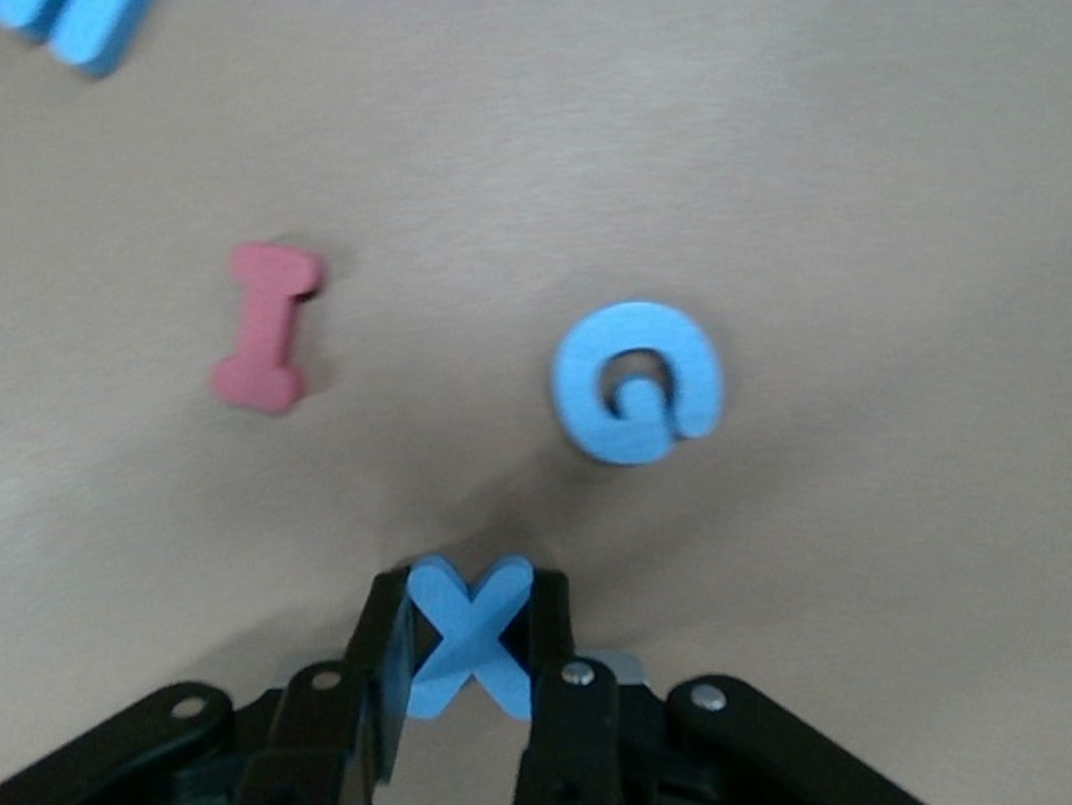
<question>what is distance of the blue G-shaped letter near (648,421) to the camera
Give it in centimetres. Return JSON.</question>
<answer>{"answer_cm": 14.8}</answer>
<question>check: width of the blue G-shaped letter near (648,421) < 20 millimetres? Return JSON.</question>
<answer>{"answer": false}</answer>
